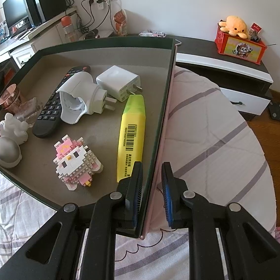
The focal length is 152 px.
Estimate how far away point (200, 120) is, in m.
0.17
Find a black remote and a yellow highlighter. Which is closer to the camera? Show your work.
Black remote: pixel (56, 107), depth ≈ 17.3 cm
Yellow highlighter: pixel (131, 137), depth ≈ 15.0 cm
Compare the depths: 15.0 < 17.3
Closer to the camera: yellow highlighter
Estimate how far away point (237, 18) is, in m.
0.62
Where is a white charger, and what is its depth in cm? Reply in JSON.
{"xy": [118, 82], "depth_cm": 18.3}
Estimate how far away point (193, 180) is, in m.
0.14
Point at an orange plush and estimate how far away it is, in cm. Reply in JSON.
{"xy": [234, 25], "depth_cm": 64.2}
